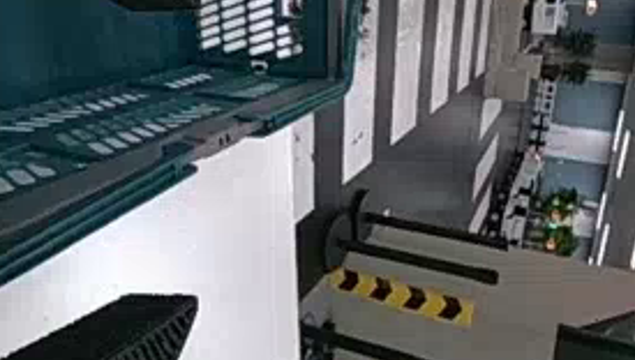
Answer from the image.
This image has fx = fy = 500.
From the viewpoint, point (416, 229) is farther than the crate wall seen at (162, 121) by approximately 2.60 m.
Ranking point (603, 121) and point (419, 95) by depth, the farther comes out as point (603, 121).
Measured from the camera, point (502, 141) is 9.49 m away.
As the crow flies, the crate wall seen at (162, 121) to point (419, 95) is 3.56 m.
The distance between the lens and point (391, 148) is 3.40 m.
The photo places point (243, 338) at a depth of 0.64 m.
